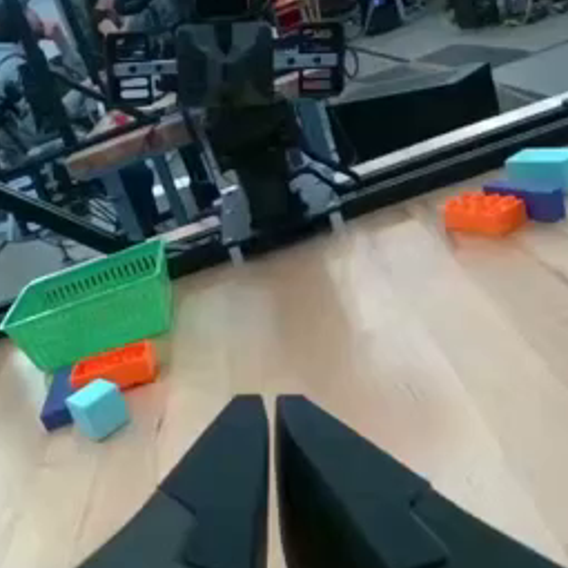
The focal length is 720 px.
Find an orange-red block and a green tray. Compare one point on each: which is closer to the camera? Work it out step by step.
Orange-red block: at (128, 366), depth ≈ 55.7 cm
Green tray: at (92, 306), depth ≈ 62.8 cm
Depths: 55.7 < 62.8
Closer to the camera: orange-red block
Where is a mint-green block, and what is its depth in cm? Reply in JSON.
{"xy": [542, 165], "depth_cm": 59.7}
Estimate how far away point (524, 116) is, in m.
0.778
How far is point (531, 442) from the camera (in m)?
0.347
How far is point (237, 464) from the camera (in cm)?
7.7
